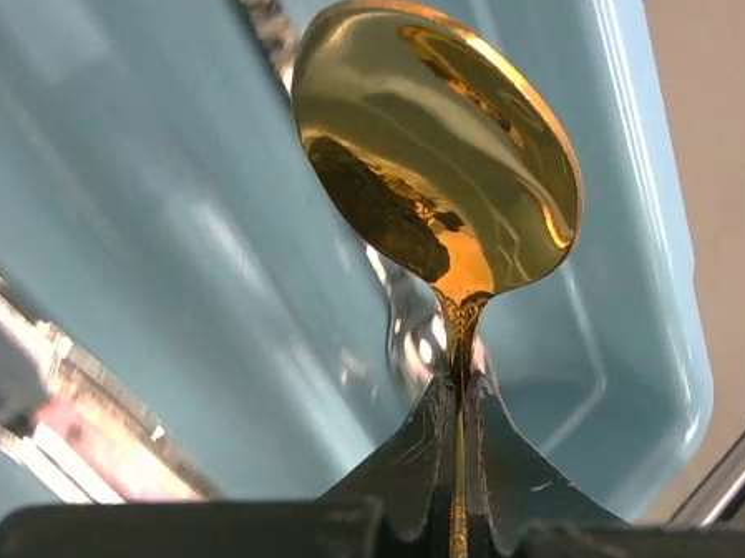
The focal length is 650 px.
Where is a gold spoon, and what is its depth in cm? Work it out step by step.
Location: (435, 150)
Edge pixels: (329, 7), (534, 280)
Apparent size = sqrt((534 - 329)**2 + (280 - 7)**2) = 341 px
Real size ~ 6.0 cm
Distance from the camera = focal length * real size / apparent size = 650 * 6.0 / 341 = 11.4 cm
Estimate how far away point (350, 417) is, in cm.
26.2
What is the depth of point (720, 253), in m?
0.415
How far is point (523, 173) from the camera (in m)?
0.114
